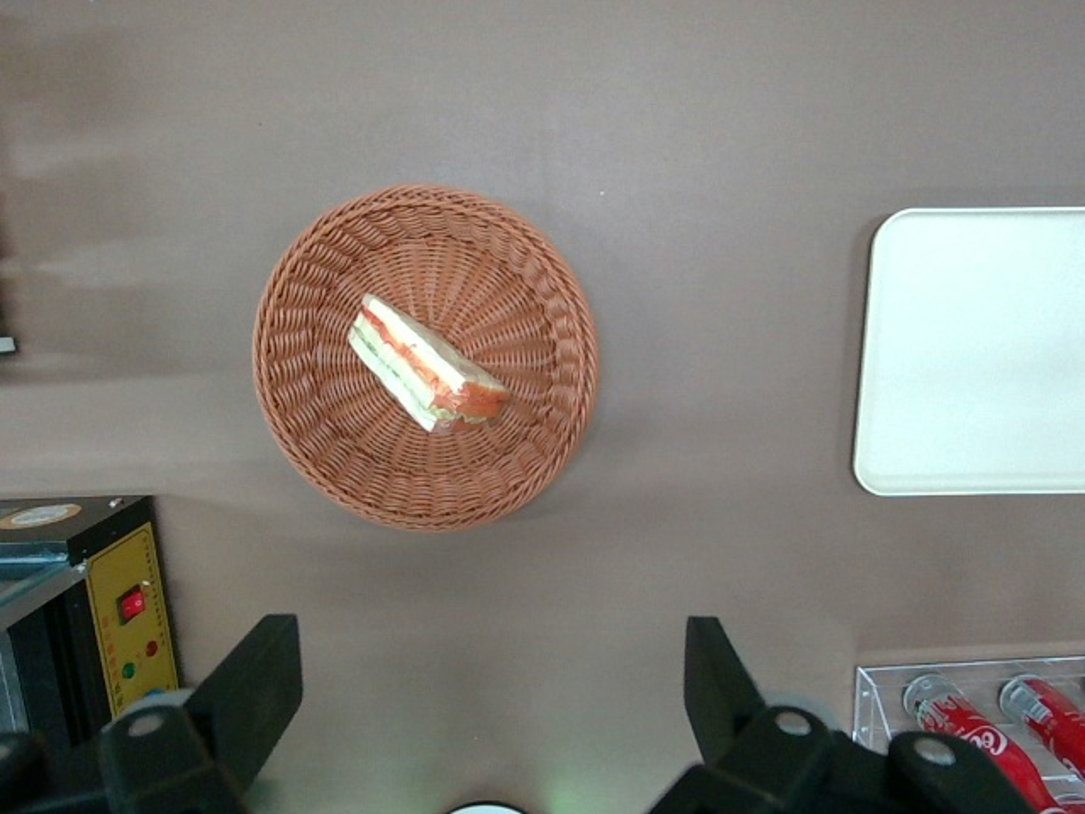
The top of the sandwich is 5.1 in above the table.
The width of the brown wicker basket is 11.4 in.
